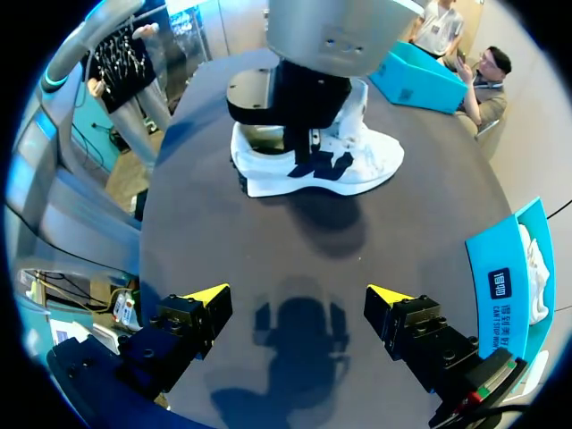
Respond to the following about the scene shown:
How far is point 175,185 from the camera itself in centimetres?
32.3

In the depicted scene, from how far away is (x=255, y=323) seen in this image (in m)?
0.237

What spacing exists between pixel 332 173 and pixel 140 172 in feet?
6.291

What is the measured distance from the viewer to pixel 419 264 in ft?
0.857

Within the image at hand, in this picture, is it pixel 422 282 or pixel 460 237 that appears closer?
pixel 422 282

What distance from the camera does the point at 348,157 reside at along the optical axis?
0.257 meters

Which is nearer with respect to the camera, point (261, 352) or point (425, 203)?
point (261, 352)

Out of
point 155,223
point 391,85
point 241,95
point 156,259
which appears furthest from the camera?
point 391,85

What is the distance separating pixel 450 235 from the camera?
276mm

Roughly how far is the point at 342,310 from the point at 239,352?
0.166 m

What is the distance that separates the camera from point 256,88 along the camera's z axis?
0.151m

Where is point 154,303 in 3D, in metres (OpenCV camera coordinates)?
(-0.259, 0.150, 0.238)

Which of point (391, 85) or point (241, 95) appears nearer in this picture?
point (241, 95)

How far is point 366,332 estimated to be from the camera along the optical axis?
0.228m

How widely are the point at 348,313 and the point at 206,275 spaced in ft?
0.729

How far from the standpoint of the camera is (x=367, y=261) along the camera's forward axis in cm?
26.7

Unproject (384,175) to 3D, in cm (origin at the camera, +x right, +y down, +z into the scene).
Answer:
(14.3, -7.4, 28.5)

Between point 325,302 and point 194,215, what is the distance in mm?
261

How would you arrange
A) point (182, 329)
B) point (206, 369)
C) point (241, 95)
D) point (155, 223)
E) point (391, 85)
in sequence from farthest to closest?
point (391, 85)
point (155, 223)
point (206, 369)
point (241, 95)
point (182, 329)

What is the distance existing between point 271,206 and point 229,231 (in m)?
0.079

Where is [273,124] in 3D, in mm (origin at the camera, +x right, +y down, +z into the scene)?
(-26, -97, 174)

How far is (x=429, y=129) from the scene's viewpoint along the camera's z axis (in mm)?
381
